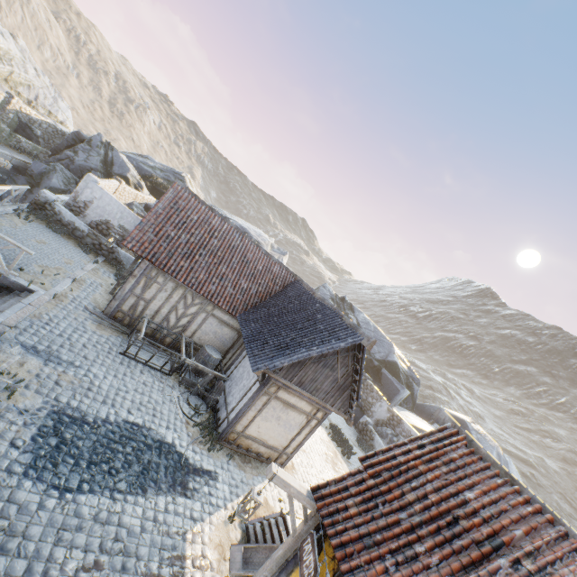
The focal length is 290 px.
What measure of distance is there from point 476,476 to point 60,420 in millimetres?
9310

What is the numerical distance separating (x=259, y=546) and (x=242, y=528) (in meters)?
0.78

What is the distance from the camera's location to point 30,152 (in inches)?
886

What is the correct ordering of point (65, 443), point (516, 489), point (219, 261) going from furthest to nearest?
point (219, 261), point (65, 443), point (516, 489)

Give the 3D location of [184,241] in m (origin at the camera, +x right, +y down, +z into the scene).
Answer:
(-4.48, -2.04, 12.41)

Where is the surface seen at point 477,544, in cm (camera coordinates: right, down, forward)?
(320, 433, 489)

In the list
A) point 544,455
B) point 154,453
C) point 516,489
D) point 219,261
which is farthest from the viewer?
point 544,455

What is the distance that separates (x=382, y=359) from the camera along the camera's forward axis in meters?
26.8

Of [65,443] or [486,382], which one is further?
[486,382]

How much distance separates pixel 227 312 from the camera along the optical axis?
12844mm

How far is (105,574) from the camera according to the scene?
5109 mm

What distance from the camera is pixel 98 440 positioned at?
7086 mm

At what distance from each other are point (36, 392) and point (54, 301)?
442 centimetres

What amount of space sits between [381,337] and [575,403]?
72464 millimetres

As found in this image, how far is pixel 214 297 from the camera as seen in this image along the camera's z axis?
12461 millimetres

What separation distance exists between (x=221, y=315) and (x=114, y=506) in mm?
7583

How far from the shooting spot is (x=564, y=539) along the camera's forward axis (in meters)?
4.74

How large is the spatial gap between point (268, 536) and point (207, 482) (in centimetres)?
213

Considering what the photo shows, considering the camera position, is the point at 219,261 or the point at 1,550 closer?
the point at 1,550

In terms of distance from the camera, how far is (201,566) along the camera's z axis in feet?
20.6

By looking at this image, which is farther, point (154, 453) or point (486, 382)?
point (486, 382)

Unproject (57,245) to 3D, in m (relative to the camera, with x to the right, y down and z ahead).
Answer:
(-11.00, -2.04, 13.73)

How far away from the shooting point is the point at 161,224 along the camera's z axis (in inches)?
472
